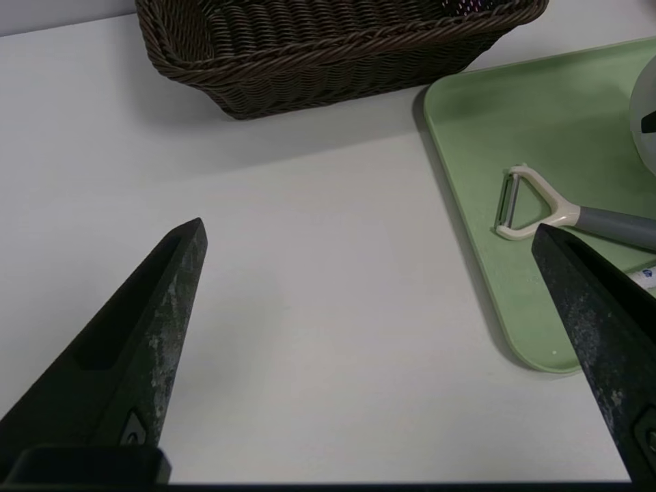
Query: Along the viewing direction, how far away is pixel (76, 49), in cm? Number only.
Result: 44.5
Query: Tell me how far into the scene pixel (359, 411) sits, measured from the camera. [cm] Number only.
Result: 30.7
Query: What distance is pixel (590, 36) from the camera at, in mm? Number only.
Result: 430
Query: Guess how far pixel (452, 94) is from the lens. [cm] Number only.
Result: 40.4
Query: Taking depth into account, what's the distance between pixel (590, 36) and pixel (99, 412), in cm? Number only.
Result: 52.3
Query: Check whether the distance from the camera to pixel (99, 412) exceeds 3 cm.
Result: yep
